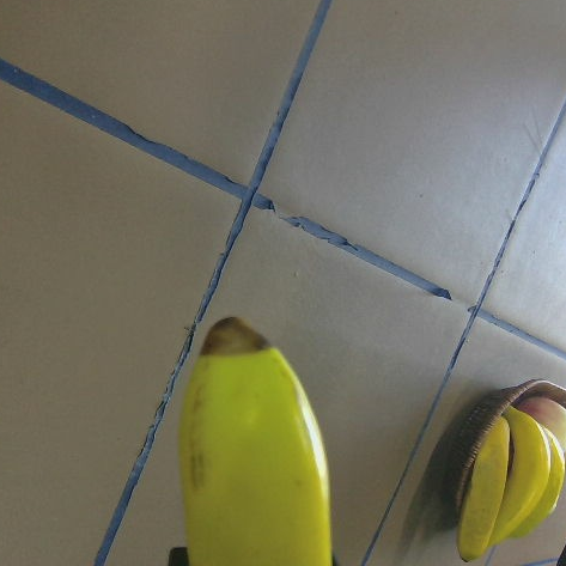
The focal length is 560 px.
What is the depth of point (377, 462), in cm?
63.5
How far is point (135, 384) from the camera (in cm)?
40.5
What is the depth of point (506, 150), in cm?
60.3
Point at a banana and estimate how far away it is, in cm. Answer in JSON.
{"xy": [251, 451], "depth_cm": 12.7}
